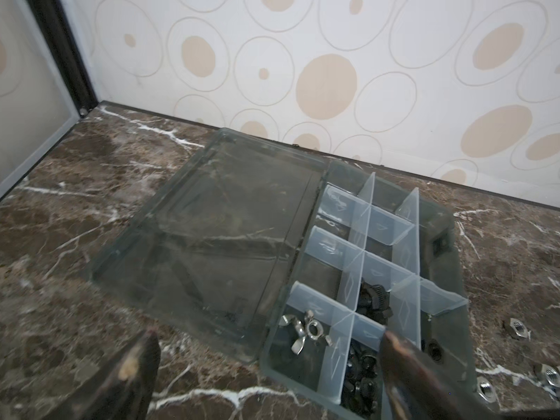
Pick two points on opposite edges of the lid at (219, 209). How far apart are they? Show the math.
Actual size ≈ 30.7 cm
Opposite edges: (167, 323), (252, 137)
Size in the image = √((252 − 167)² + (323 − 137)²) = 205 px
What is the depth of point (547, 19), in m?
0.323
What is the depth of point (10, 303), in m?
0.229
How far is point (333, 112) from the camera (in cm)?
44.8
